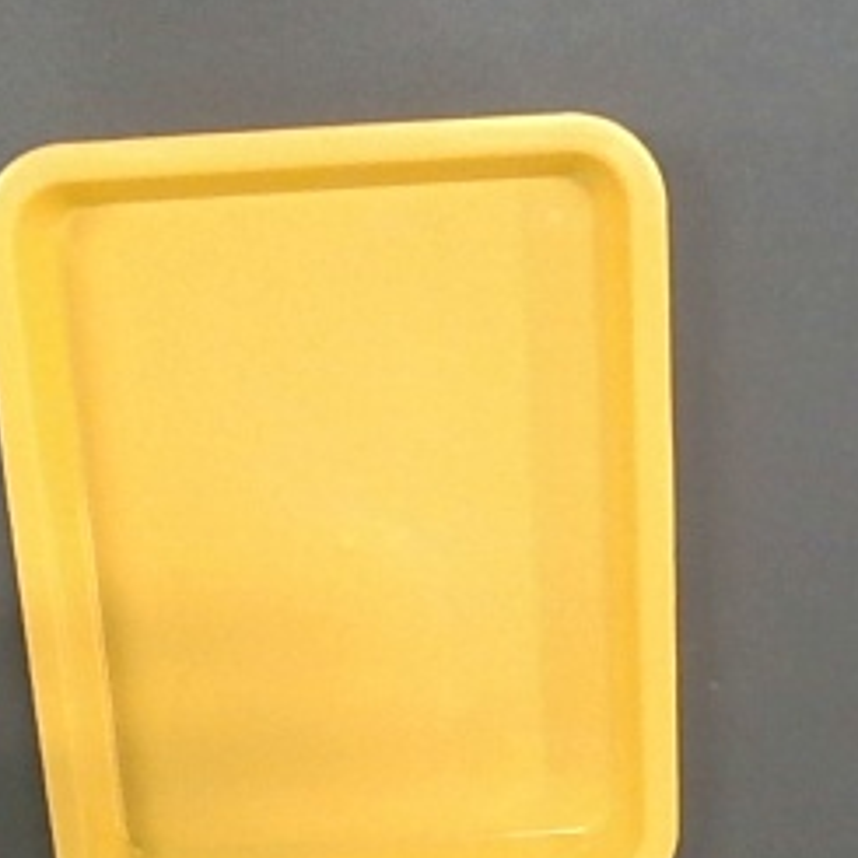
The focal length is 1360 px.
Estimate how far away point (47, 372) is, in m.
0.542
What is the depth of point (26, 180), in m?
0.516
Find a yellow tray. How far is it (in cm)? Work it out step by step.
Location: (316, 145)
Endpoints: (15, 547), (672, 508)
Span in pixels = sqrt((672 - 15)^2 + (547 - 508)^2) = 658 px
Real span: about 26.5 cm
Depth = focal length * real span / span in pixels = 1360 * 26.5 / 658 = 54.8 cm
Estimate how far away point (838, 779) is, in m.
0.597
